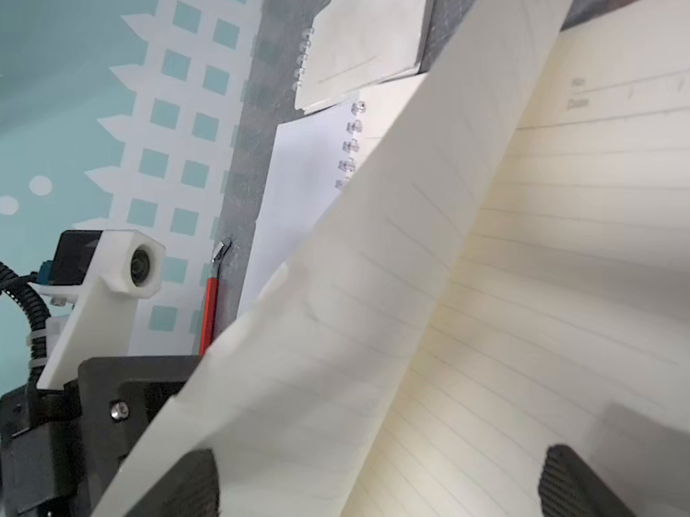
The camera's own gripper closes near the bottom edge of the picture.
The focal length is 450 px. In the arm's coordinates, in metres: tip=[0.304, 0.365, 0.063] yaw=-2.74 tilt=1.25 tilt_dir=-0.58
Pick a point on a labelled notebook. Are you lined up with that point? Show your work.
Labelled notebook: at (555, 276)
Where the gripper would land if it went straight down: (541, 483)
Offset right in the picture ≈ 0.015 m
Offset up in the picture ≈ 0.048 m
Picture right, in the arm's axes = (cos(yaw), sin(yaw)) = (cos(-2.74), sin(-2.74)) = (-0.920, -0.391)
Picture up, in the arm's axes = (-sin(yaw), cos(yaw)) = (0.391, -0.920)
Move = offset right · picture right + offset up · picture up = 0.015 · (-0.920, -0.391) + 0.048 · (0.391, -0.920) = (0.005, -0.050) m
Target = tip + move = (0.304, 0.365) + (0.005, -0.050) = (0.309, 0.315) m
Distance to move = √(0.005² + (-0.050)²) = 0.050 m
Lined up (within 0.02 m)? 0.050 ≥ 0.02, so no
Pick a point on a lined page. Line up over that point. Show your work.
Lined page: at (586, 343)
Where the gripper would land if it went straight down: (541, 483)
Offset right in the picture ≈ 0.020 m
Offset up in the picture ≈ 0.029 m
Picture right, in the arm's axes = (cos(yaw), sin(yaw)) = (cos(-2.74), sin(-2.74)) = (-0.920, -0.391)
Picture up, in the arm's axes = (-sin(yaw), cos(yaw)) = (0.391, -0.920)
Move = offset right · picture right + offset up · picture up = 0.020 · (-0.920, -0.391) + 0.029 · (0.391, -0.920) = (-0.007, -0.035) m
Target = tip + move = (0.304, 0.365) + (-0.007, -0.035) = (0.297, 0.330) m
Distance to move = √((-0.007)² + (-0.035)²) = 0.036 m
Already lined up (within 0.02 m)? 0.036 ≥ 0.02, so no
